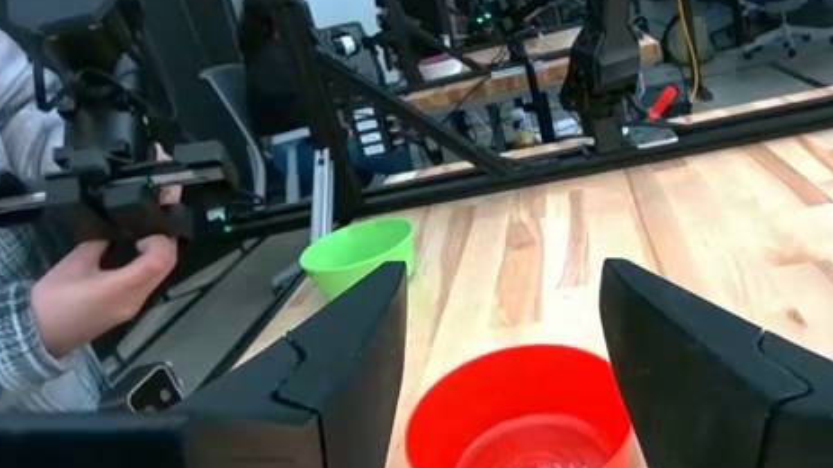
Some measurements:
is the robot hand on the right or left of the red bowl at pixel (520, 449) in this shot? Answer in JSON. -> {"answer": "left"}
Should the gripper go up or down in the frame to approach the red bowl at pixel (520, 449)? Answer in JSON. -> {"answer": "down"}
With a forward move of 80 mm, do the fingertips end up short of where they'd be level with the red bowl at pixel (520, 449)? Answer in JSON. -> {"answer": true}
